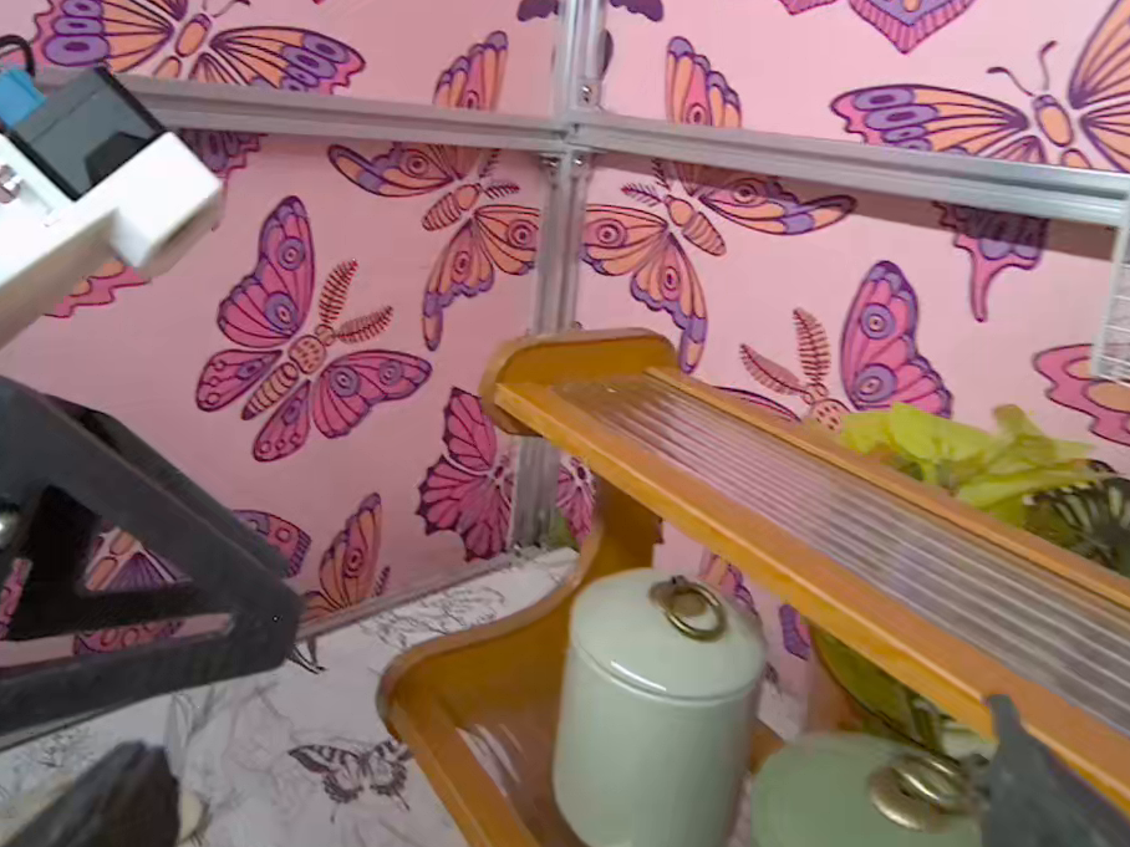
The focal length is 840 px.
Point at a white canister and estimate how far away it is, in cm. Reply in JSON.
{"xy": [661, 644], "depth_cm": 29.9}
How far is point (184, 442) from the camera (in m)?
0.653
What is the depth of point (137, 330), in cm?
61.0
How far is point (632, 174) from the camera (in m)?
0.803
